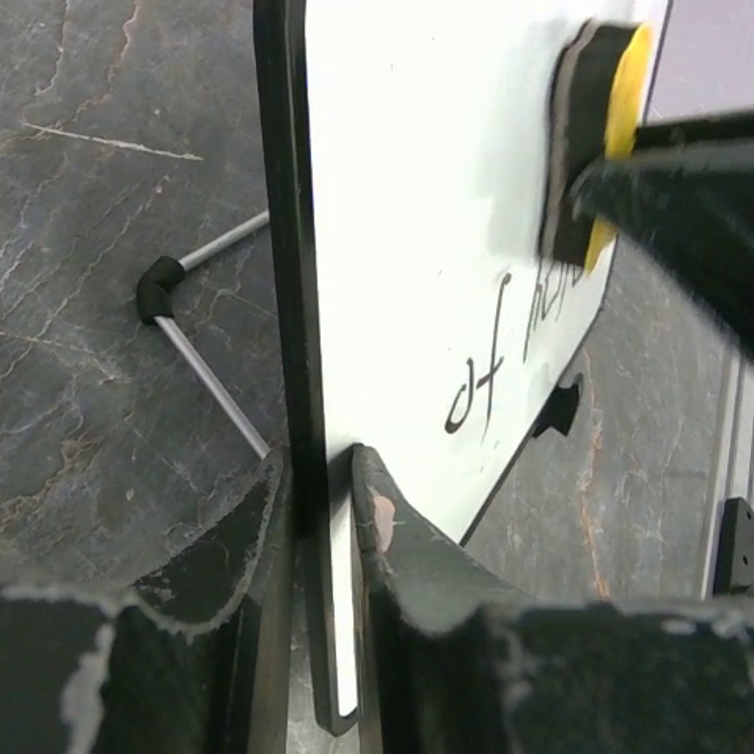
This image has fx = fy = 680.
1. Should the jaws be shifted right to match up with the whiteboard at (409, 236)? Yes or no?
Yes
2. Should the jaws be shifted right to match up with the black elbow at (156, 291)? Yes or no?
No
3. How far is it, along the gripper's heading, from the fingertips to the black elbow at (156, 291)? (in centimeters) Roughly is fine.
The axial distance from the jaws to the black elbow at (156, 291) is 9 centimeters.
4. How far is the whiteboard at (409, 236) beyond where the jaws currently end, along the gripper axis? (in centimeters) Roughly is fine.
The approach-axis offset between the TCP and the whiteboard at (409, 236) is 3 centimeters.
